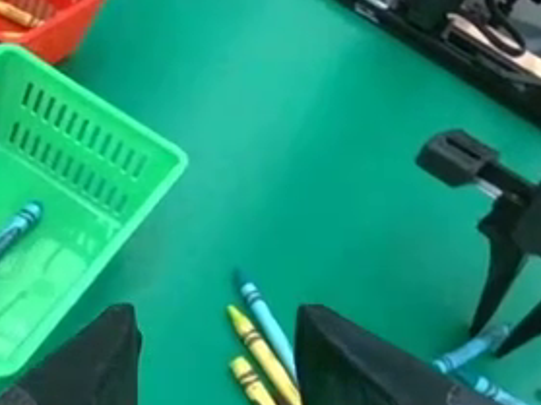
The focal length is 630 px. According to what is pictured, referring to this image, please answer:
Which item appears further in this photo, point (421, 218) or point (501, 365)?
point (421, 218)

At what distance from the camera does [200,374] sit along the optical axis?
0.298 meters

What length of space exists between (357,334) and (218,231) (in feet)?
0.908

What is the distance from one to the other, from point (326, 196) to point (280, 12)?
23.0 centimetres

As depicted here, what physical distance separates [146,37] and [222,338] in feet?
0.833

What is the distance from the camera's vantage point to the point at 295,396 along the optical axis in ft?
1.019

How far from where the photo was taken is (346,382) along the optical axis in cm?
8.5

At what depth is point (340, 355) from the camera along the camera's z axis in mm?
88

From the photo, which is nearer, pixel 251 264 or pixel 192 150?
pixel 251 264

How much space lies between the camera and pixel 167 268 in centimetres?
33.2

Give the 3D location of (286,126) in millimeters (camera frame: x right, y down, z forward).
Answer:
(9, -55, 471)

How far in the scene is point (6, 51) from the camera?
0.296m

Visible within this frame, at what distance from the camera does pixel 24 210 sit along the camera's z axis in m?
0.302

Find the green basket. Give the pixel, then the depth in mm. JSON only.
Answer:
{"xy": [95, 142], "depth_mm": 314}

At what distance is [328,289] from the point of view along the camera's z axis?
37.9cm

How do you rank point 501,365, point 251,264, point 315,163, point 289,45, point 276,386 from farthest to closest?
point 289,45, point 315,163, point 501,365, point 251,264, point 276,386

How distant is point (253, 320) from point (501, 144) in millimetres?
359

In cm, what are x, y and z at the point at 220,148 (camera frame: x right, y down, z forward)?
(-3.5, -3.6, 42.1)
